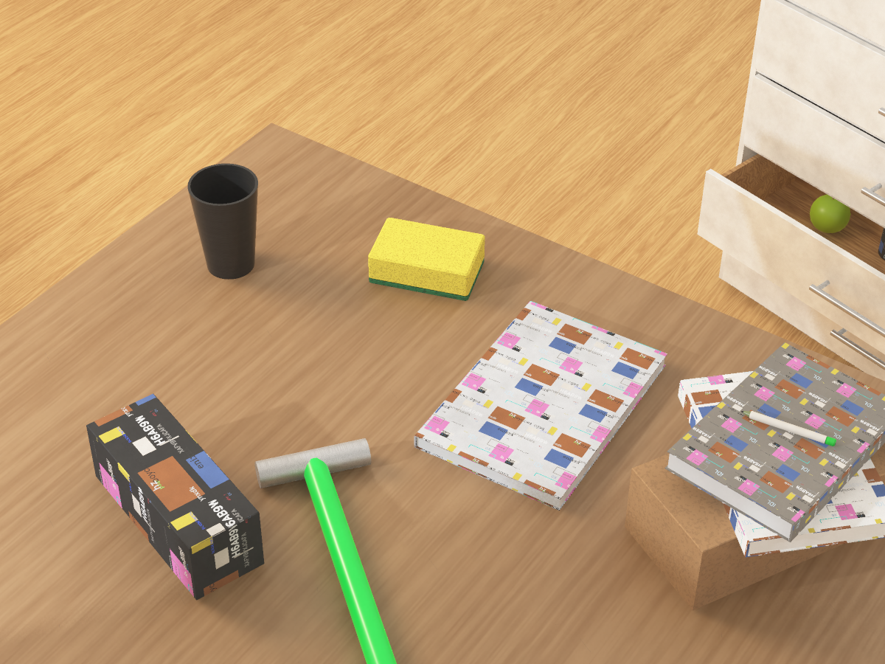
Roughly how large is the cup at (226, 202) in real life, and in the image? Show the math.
Actual span ~ 12.6 cm
Edges: (217, 163), (244, 274)
Span in pixels = sqrt((244 - 217)**2 + (274 - 163)**2) = 114 px
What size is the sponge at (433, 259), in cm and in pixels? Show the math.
Actual span ~ 12.2 cm
Edges: (372, 248), (480, 269)
Span in pixels = sqrt((480 - 372)**2 + (269 - 248)**2) = 110 px
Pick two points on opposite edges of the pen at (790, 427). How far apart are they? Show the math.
Actual span ~ 8.7 cm
Edges: (741, 411), (835, 443)
Span in pixels = sqrt((835 - 741)**2 + (443 - 411)**2) = 99 px
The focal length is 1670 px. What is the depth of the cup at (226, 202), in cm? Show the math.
Depth = focal length * actual span / span in pixels = 1670 * 12.6 / 114 = 184.6 cm
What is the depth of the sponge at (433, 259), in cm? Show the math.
Depth = focal length * actual span / span in pixels = 1670 * 12.2 / 110 = 185.2 cm
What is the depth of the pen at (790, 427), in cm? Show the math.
Depth = focal length * actual span / span in pixels = 1670 * 8.7 / 99 = 146.8 cm
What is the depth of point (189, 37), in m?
3.69
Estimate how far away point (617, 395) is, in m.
1.70
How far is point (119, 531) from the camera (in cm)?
157.7
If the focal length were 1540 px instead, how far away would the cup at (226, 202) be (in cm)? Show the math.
Depth = focal length * actual span / span in pixels = 1540 * 12.6 / 114 = 170.2 cm
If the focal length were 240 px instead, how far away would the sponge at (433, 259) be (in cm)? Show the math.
Depth = focal length * actual span / span in pixels = 240 * 12.2 / 110 = 26.6 cm
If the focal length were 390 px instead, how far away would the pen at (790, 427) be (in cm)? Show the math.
Depth = focal length * actual span / span in pixels = 390 * 8.7 / 99 = 34.3 cm
